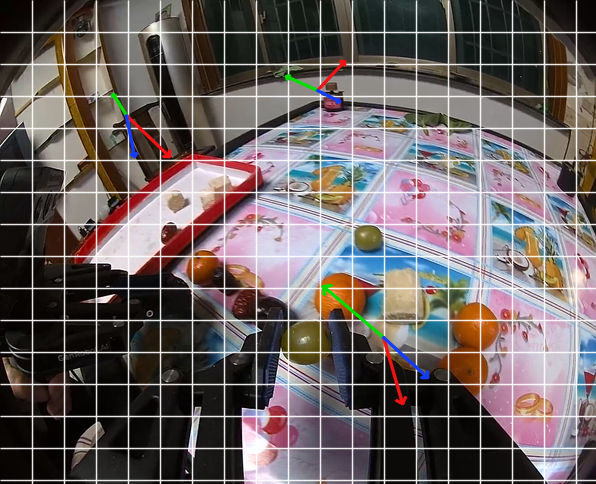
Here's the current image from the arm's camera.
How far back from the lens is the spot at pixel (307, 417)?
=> 0.121m.
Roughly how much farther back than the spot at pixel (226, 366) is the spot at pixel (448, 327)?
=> It's 0.071m farther away.
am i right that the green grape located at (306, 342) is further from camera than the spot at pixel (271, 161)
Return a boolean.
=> False
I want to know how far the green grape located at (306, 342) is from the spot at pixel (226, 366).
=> It's about 0.048m.
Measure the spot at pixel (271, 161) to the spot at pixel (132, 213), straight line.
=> Around 0.269m.
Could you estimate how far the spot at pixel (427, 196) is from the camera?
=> Estimated at 0.246m.
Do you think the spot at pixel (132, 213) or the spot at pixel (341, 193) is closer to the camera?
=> It looks like the spot at pixel (341, 193) is nearer.
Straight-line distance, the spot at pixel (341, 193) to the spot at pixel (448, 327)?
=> They're about 0.195m apart.
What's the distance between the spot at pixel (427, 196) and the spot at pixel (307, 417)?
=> Roughly 0.263m.
